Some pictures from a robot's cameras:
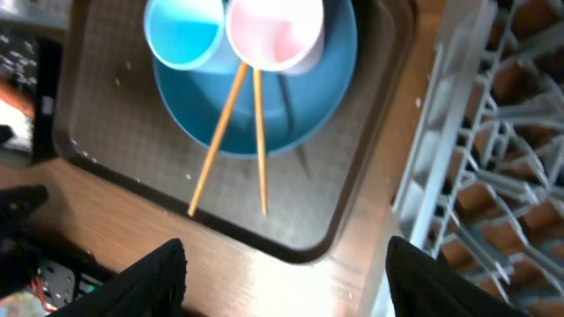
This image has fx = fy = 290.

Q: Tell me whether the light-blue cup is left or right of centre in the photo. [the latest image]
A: Left
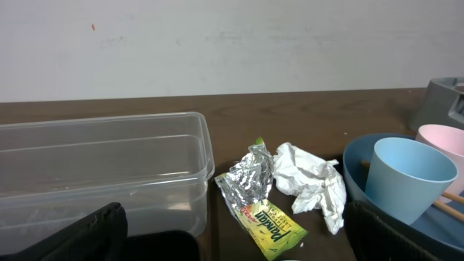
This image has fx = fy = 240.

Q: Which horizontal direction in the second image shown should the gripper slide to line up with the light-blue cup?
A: Right
